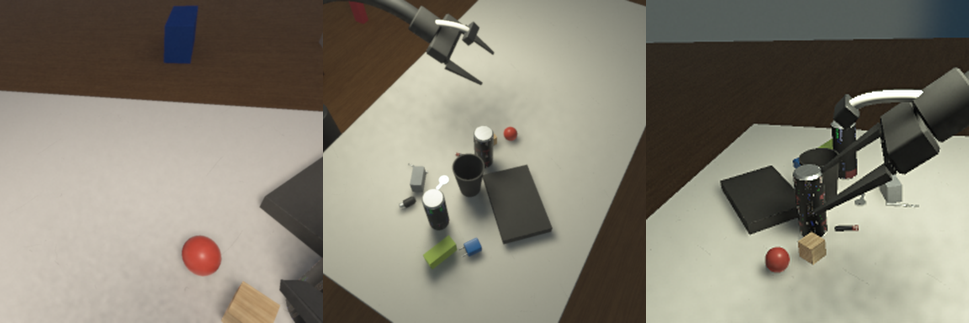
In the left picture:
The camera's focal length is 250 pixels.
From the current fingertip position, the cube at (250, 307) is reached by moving 107 mm to the right, 110 mm down and 115 mm forward.
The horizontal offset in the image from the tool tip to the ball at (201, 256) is 71 mm to the right.
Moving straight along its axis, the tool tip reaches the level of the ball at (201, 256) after 150 mm.
